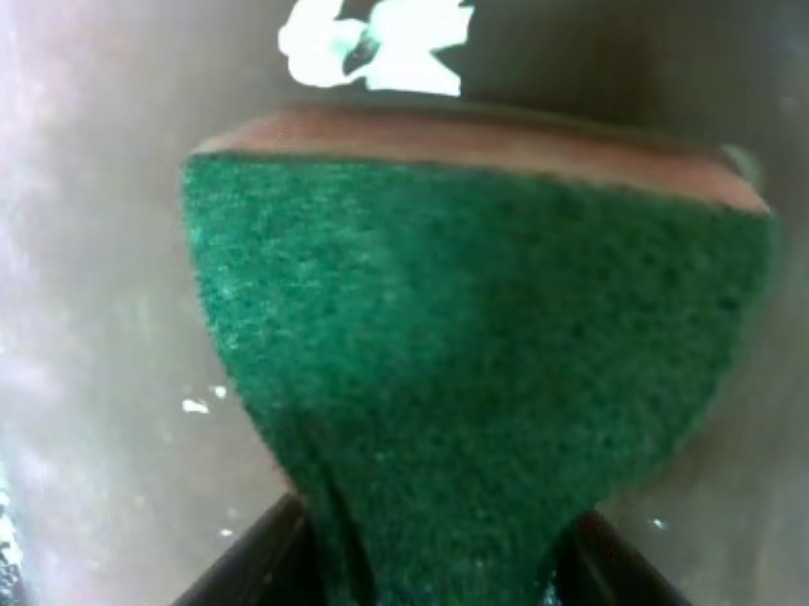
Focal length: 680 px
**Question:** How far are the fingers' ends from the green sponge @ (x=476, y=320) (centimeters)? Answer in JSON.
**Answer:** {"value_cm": 4.2}

